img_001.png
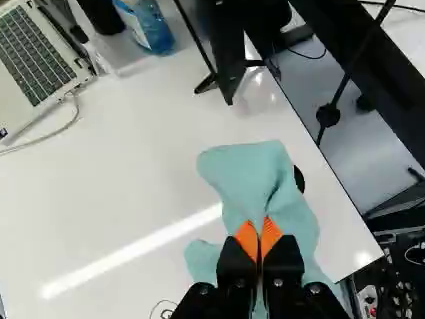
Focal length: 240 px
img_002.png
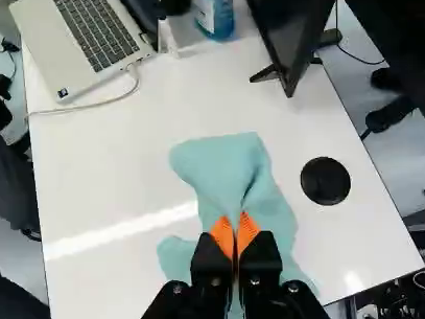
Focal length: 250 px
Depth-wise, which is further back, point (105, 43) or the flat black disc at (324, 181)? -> point (105, 43)
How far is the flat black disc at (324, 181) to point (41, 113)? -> 556 mm
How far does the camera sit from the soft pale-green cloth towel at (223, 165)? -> 206 mm
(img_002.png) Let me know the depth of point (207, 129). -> 488 mm
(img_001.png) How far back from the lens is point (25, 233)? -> 460 mm
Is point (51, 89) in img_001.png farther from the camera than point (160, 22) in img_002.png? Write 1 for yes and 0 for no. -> 1
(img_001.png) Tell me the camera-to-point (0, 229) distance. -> 470 mm
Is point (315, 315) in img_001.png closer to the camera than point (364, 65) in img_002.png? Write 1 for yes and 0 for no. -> 1
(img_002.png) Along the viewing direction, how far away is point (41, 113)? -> 523 mm
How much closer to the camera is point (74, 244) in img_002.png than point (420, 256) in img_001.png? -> 343 mm
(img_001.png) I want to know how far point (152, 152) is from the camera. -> 475 mm
